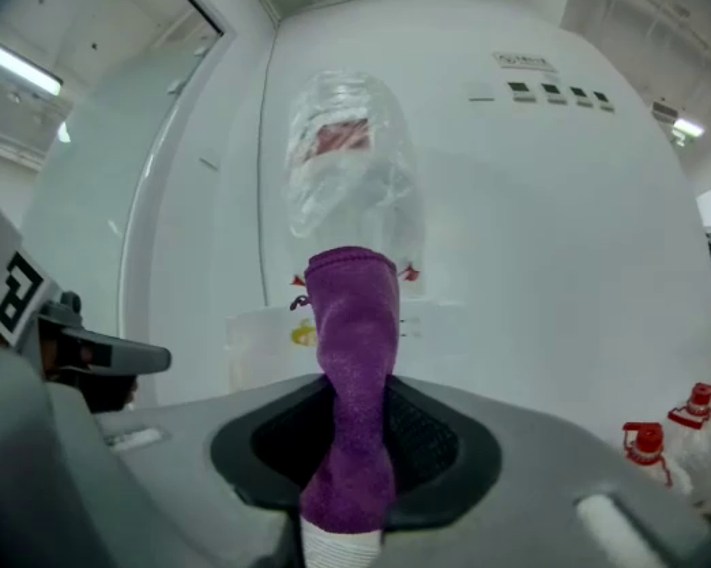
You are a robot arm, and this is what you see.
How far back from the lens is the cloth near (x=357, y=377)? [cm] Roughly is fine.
9 centimeters
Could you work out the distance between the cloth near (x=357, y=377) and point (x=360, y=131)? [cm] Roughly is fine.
31 centimeters
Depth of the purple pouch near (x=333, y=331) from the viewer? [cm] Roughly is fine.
10 centimeters
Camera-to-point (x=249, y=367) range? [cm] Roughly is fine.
23 centimeters
